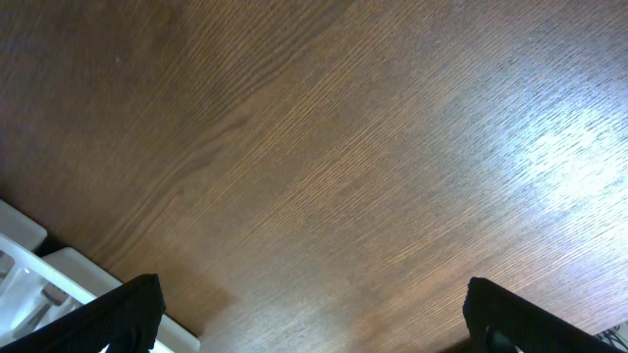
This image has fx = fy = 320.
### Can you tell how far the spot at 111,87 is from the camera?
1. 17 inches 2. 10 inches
2

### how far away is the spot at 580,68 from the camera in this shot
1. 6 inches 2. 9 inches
2

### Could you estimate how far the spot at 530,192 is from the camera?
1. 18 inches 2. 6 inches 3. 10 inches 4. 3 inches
3

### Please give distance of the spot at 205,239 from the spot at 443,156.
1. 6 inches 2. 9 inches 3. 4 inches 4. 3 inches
2

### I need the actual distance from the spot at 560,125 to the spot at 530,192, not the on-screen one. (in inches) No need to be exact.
2 inches

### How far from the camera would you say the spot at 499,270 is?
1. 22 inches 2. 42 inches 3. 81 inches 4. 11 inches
4

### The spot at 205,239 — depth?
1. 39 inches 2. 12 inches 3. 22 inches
2

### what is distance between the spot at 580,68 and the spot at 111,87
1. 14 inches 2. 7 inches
1

